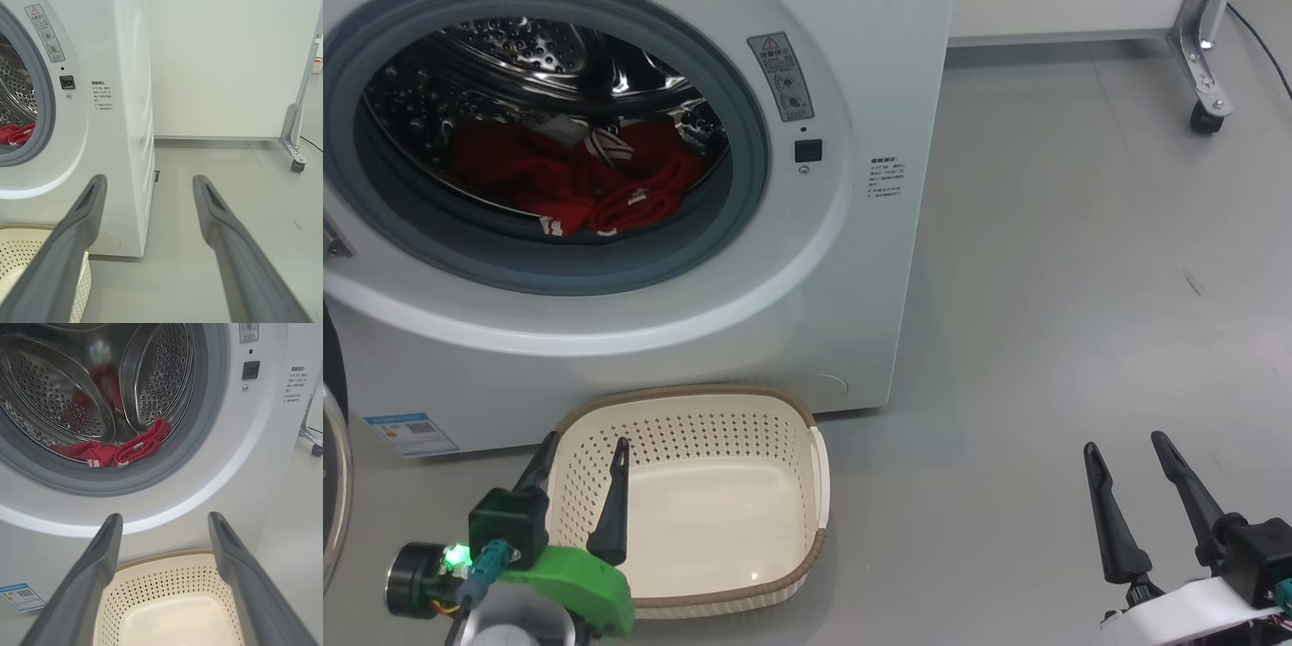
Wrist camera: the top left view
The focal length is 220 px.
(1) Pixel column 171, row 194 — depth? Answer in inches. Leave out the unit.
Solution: 31.0
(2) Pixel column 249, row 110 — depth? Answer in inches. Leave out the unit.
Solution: 36.9
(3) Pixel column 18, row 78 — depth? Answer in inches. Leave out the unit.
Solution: 25.6
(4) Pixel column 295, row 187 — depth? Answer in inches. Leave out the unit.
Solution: 32.6
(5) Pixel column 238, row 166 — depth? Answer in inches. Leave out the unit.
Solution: 37.1
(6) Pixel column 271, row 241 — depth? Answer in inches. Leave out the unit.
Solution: 24.8
